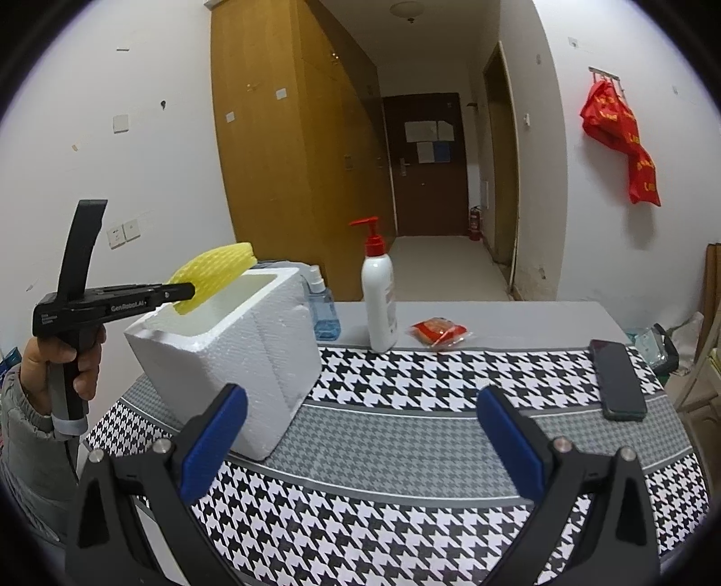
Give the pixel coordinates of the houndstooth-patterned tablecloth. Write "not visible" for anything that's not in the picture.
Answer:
(406, 451)
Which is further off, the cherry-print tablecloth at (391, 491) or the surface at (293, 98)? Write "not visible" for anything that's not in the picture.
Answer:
not visible
